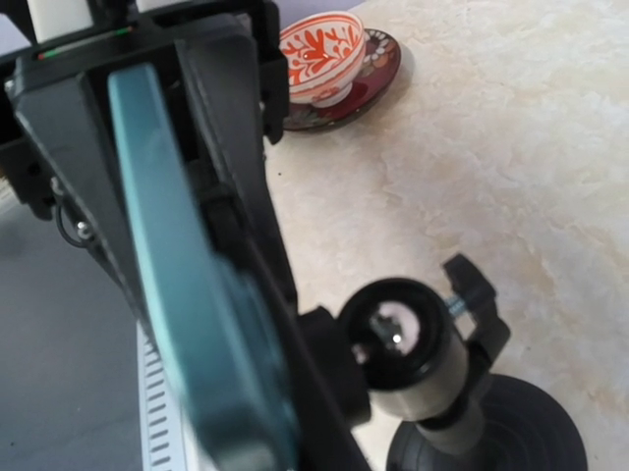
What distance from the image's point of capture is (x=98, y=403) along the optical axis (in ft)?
1.324

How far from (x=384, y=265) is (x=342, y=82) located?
181 mm

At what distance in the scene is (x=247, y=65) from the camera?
0.132 metres

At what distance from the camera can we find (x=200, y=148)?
0.128 metres

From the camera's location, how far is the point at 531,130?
381 millimetres

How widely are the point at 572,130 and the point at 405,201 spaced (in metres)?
0.146

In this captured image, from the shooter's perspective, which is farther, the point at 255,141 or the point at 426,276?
the point at 426,276

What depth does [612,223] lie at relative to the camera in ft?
1.013

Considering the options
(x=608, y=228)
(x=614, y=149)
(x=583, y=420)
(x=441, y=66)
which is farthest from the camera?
(x=441, y=66)

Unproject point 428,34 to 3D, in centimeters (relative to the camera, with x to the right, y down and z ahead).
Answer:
(12.7, -21.6, 50.9)

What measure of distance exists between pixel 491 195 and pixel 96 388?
368 mm

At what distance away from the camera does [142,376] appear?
1.311 feet

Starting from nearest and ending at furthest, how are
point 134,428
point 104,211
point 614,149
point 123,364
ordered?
point 104,211 → point 614,149 → point 134,428 → point 123,364

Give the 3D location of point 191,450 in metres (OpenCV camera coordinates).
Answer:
(-0.085, 0.156, 0.341)

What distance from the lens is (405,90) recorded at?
470 millimetres

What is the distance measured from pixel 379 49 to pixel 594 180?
0.876ft

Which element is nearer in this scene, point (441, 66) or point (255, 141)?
point (255, 141)

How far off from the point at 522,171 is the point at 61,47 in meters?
0.328

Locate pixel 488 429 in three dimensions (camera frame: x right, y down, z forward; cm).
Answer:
(10.0, 10.8, 26.1)

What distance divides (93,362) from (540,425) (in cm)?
37.3

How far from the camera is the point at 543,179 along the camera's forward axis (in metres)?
0.351

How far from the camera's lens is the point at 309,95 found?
44.7cm

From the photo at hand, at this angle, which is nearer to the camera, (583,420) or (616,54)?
(583,420)
